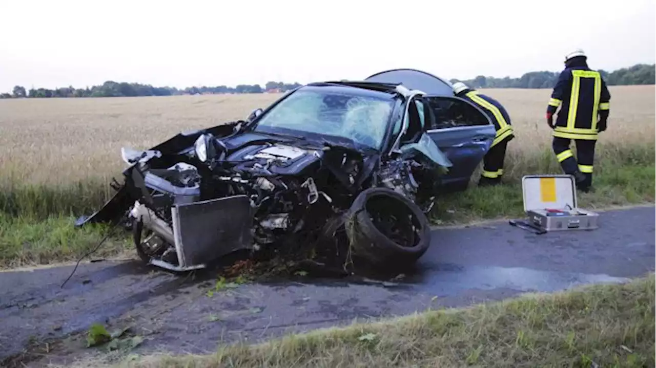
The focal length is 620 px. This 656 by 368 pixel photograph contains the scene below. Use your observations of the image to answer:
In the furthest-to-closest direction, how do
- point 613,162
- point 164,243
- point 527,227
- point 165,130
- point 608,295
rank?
1. point 165,130
2. point 613,162
3. point 527,227
4. point 164,243
5. point 608,295

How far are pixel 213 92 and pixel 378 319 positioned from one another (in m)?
39.4

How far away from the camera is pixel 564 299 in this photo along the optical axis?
14.0 ft

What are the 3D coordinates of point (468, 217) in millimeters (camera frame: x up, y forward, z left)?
(-414, 7527, -1722)

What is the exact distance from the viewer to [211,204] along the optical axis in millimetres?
4855

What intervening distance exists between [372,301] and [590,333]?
5.09ft

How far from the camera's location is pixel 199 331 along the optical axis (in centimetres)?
394

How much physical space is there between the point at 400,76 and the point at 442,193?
2.72 metres

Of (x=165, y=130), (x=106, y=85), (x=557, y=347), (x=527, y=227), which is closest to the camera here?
(x=557, y=347)

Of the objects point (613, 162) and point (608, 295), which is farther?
point (613, 162)

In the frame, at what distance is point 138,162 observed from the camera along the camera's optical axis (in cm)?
522

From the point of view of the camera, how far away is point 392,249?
513 centimetres

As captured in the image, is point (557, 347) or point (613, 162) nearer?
point (557, 347)

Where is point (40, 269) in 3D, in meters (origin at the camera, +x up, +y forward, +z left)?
(-0.73, 5.25, 2.45)

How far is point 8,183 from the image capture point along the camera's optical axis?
643cm

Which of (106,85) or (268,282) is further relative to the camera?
(106,85)

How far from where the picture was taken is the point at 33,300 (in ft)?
14.9

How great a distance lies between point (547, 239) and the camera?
6727 millimetres

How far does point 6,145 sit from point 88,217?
4.67 meters

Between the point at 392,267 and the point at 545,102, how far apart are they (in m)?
26.9

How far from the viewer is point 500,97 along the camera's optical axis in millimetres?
36125

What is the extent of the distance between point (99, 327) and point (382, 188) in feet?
9.48

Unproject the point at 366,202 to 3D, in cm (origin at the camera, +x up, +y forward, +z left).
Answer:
(-17, 542, -34)
